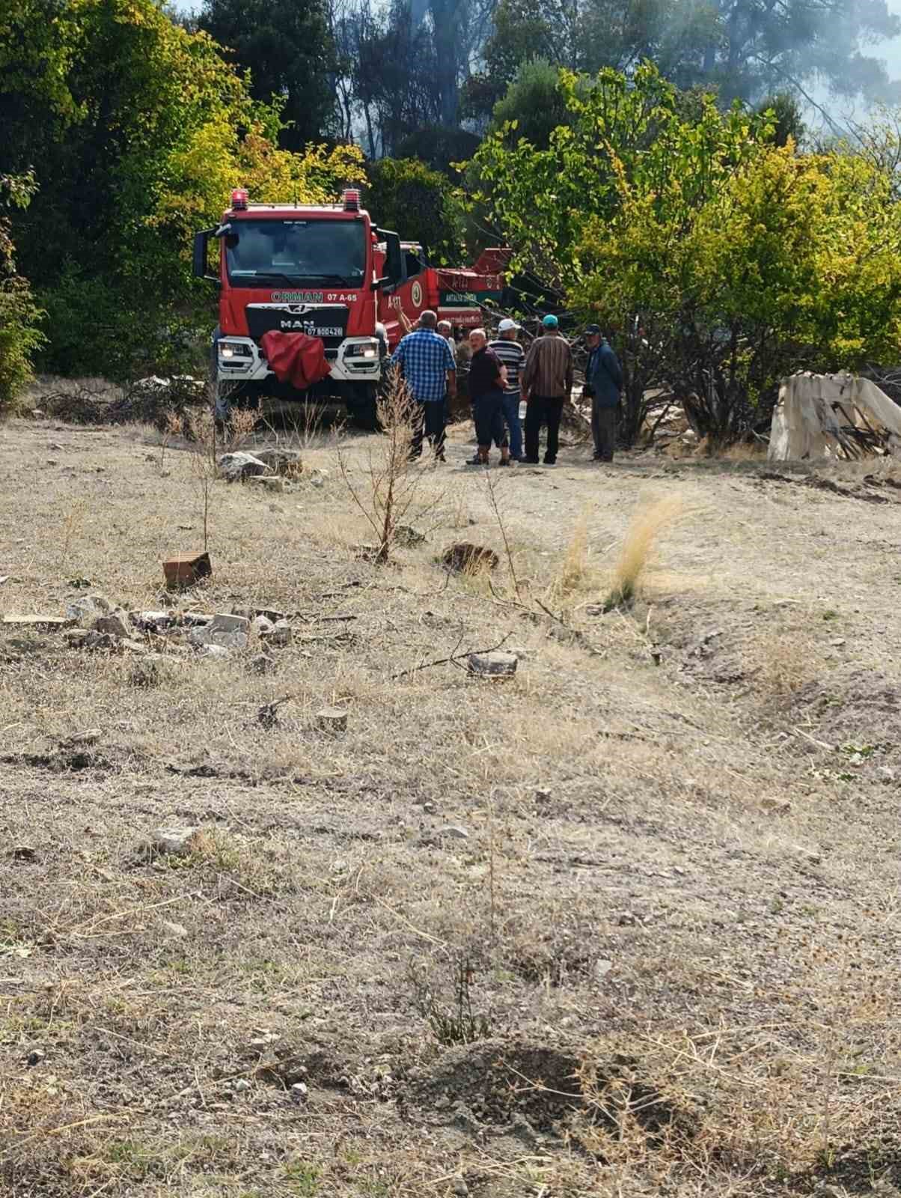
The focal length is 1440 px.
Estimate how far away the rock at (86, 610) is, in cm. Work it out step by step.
Edge pixels: (65, 610), (113, 610)
Real span ~ 24.7 cm
Apparent span = 113 - 65 = 48 px
Distance = focal length * real span / apparent span = 1440 * 24.7 / 48 = 741.0 cm
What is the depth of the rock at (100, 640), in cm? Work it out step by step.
Edge pixels: (82, 638), (123, 643)
Real span ~ 19.9 cm
Apparent span = sqrt((123 - 82)**2 + (643 - 638)**2) = 41 px
Distance = focal length * real span / apparent span = 1440 * 19.9 / 41 = 698.9 cm
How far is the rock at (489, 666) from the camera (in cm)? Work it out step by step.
Edge pixels: (466, 664), (518, 664)
Real span ~ 24.8 cm
Apparent span = 518 - 466 = 52 px
Distance = focal length * real span / apparent span = 1440 * 24.8 / 52 = 686.8 cm
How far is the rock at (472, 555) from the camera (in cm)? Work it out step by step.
Edge pixels: (439, 560), (498, 557)
Real span ~ 39.4 cm
Apparent span = sqrt((498 - 439)**2 + (560 - 557)**2) = 59 px
Distance = focal length * real span / apparent span = 1440 * 39.4 / 59 = 961.6 cm
